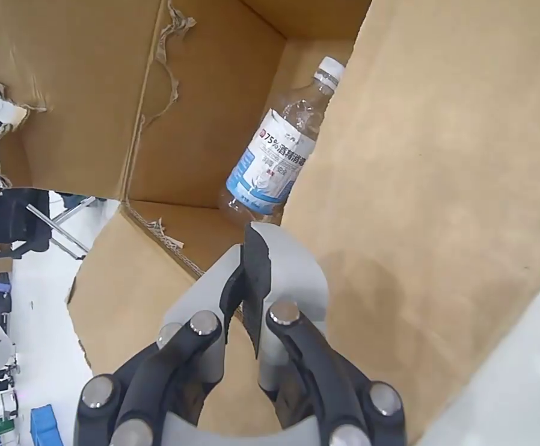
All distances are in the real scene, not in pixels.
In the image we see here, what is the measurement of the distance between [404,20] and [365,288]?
115 mm

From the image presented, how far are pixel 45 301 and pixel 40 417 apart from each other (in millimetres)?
1239

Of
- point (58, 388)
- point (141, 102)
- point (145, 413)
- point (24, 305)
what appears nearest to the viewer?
point (145, 413)

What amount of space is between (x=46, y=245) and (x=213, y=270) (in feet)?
7.166

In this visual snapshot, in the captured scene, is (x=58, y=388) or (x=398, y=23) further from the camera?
(x=58, y=388)

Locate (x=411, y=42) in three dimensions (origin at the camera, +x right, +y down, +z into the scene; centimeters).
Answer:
(5.8, -7.5, 12.3)

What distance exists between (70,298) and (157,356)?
272mm

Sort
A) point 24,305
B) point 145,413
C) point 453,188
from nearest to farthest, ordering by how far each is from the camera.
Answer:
point 145,413
point 453,188
point 24,305

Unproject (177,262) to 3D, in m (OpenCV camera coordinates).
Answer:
(-0.071, 0.029, 0.214)

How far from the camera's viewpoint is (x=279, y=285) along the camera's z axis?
0.306ft

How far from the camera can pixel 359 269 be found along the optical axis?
13.1 centimetres

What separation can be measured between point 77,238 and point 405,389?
9.347 feet

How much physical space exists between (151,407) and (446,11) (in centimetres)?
16.4

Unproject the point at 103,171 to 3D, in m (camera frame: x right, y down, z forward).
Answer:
(-0.166, -0.051, 0.277)

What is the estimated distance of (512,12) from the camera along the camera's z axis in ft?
0.327

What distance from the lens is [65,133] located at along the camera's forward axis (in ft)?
0.810

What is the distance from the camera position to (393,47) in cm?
12.8

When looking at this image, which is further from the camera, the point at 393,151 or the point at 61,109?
the point at 61,109

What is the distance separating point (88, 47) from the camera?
0.752 ft

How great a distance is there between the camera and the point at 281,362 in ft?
0.269

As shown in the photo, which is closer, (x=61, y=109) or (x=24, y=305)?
(x=61, y=109)

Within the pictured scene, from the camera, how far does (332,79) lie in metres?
0.271

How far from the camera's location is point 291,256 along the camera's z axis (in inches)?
4.01
